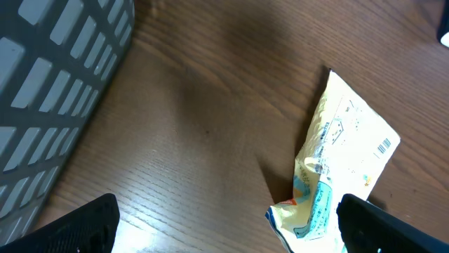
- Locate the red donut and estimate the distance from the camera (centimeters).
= no red donut visible
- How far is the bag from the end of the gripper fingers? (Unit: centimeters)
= 19.4
